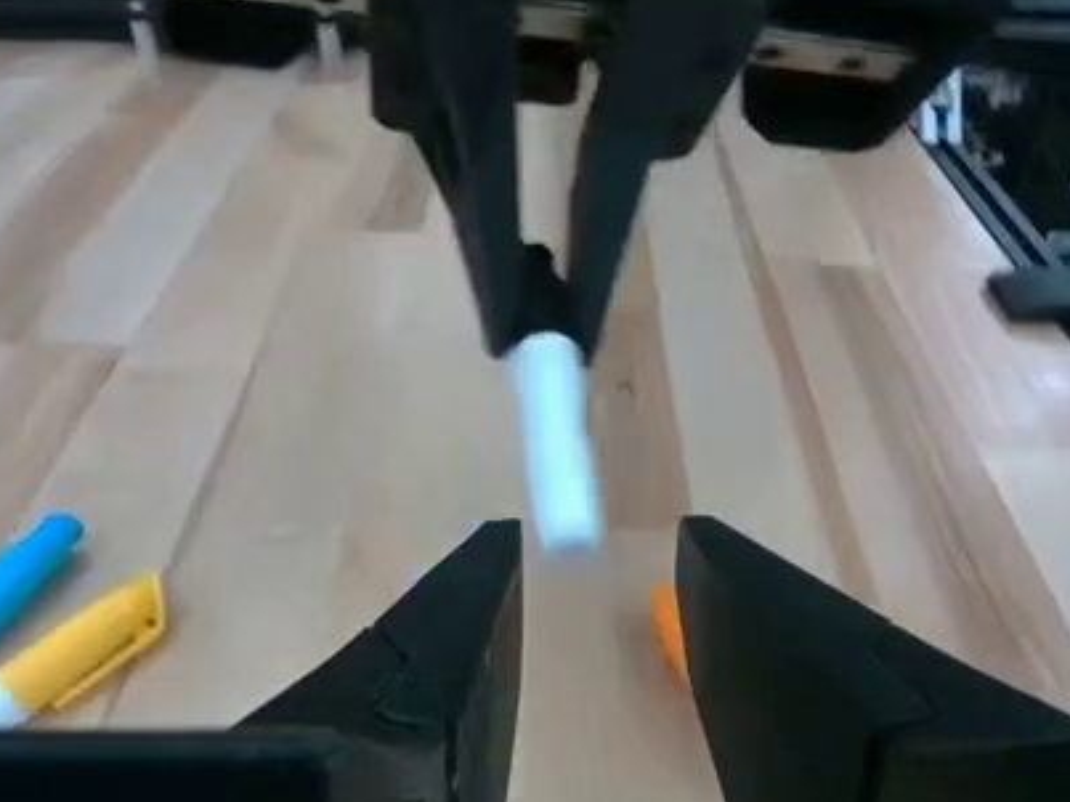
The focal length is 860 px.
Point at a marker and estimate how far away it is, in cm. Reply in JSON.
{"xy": [112, 630], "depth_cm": 18.9}
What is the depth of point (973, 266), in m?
0.331
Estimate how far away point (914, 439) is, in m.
0.255
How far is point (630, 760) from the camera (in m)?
0.177
